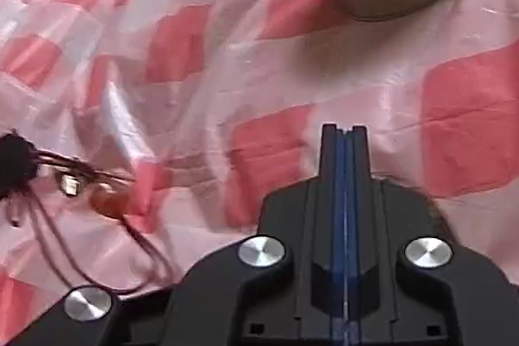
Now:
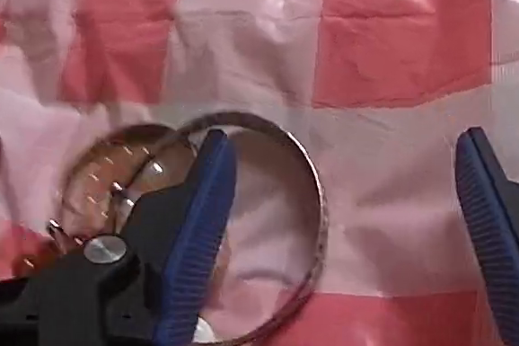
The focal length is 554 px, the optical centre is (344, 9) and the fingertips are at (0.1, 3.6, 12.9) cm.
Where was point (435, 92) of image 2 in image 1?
[517, 170]
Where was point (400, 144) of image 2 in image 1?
[495, 220]
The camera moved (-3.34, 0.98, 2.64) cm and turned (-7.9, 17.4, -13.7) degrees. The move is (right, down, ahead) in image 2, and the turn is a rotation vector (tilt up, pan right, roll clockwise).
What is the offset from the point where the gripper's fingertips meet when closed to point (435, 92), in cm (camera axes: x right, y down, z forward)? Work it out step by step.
In image 1: (517, 170)
Lens distortion: noticeable, but triangulation still works here
With the camera's turn undone = (517, 170) rotated by (7.9, -17.4, 13.7) degrees = (311, 100)
Disparity in x = 311 − 435 = -124 px
Pixels from centre = 311 − 344 = -33 px
Depth = (focal length × move right − pixels from centre × move ahead) ÷ disparity = (554 × (-3.34) − (-33) × 2.64) ÷ (-124) = (-1850.36 − (-87.12)) ÷ (-124) = -1763.24 ÷ (-124) = 14.2 cm
Right of the camera = (x − centre x) × depth ÷ focal length = (435 − 344) × 14.2 ÷ 554 = 2.3 cm
Down from the camera = (y − centre y) × depth ÷ focal length = (92 − 9) × 14.2 ÷ 554 = 2.1 cm
From the fingertips = (right, down, depth) − fingertips = (2.3, 2.1, 14.2) − (0.1, 3.6, 12.9) = (2.2, -1.5, 1.3) cm
Would the fingertips close on that exact spot? no
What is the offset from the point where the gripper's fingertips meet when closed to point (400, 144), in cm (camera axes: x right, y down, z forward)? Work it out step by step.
In image 1: (495, 220)
Lens distortion: noticeable, but triangulation still works here
With the camera's turn undone = (495, 220) rotated by (7.9, -17.4, 13.7) degrees = (280, 141)
Disparity in x = 280 − 400 = -120 px
Pixels from centre = 280 − 344 = -64 px
Depth = (focal length × move right − pixels from centre × move ahead) ÷ disparity = (554 × (-3.34) − (-64) × 2.64) ÷ (-120) = (-1850.36 − (-168.96)) ÷ (-120) = -1681.4 ÷ (-120) = 14.0 cm
Right of the camera = (x − centre x) × depth ÷ focal length = (400 − 344) × 14.0 ÷ 554 = 1.4 cm
Down from the camera = (y − centre y) × depth ÷ focal length = (144 − 9) × 14.0 ÷ 554 = 3.4 cm
From the fingertips = (right, down, depth) − fingertips = (1.4, 3.4, 14.0) − (0.1, 3.6, 12.9) = (1.3, -0.2, 1.1) cm
Would the fingertips close on that exact spot? maybe
